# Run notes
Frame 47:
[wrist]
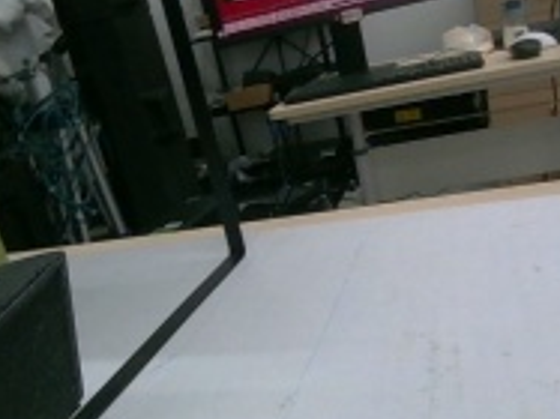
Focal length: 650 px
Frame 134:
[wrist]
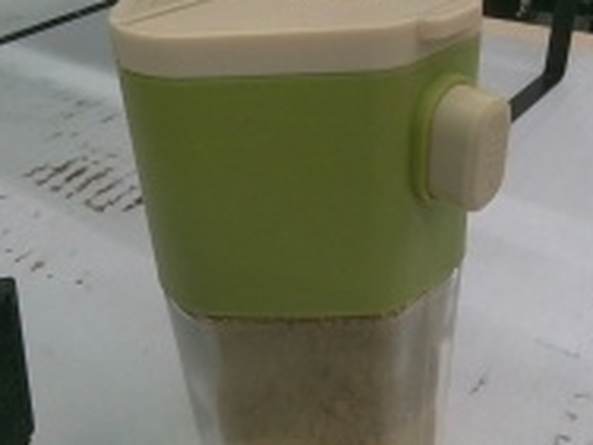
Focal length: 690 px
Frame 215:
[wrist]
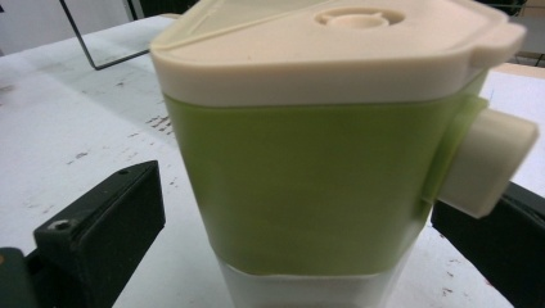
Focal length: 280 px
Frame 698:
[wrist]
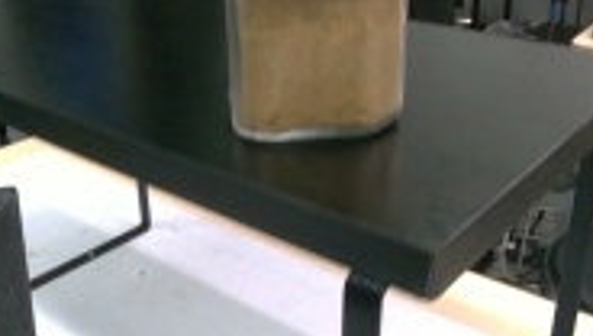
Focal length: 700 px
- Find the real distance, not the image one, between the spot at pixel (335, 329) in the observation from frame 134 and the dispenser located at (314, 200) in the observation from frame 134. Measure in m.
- 0.03 metres
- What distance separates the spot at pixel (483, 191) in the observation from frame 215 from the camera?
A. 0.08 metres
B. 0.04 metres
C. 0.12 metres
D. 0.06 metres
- B. 0.04 metres
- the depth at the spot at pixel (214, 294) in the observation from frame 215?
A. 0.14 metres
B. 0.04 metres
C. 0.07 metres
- A. 0.14 metres
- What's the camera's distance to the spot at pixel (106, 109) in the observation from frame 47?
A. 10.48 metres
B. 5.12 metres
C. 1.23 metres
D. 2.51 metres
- D. 2.51 metres
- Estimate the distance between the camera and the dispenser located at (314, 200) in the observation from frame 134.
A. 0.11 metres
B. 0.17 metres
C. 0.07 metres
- A. 0.11 metres
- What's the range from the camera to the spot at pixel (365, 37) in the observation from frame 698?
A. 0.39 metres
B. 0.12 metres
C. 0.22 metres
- C. 0.22 metres
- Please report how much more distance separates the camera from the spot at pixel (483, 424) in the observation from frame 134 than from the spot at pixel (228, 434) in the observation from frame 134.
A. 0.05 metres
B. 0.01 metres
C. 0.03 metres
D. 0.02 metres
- A. 0.05 metres
